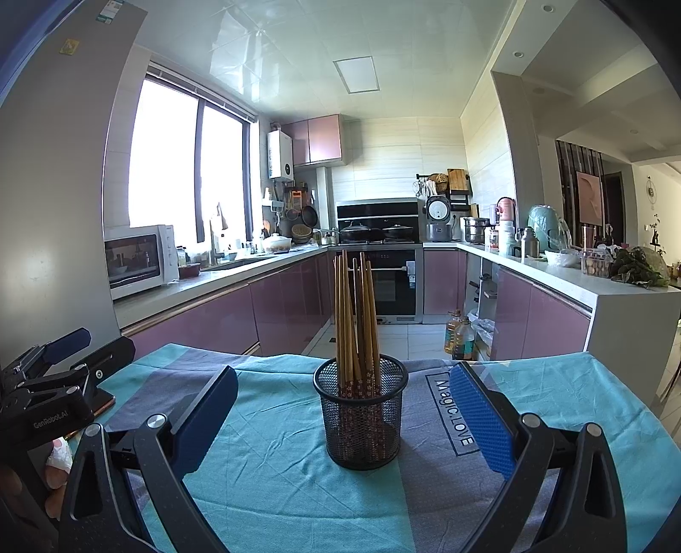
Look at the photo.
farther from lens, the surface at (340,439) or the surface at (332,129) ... the surface at (332,129)
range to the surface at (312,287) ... 2.08 m
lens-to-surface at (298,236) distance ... 2.73 m
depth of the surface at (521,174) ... 1.32 m
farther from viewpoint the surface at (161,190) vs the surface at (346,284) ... the surface at (161,190)
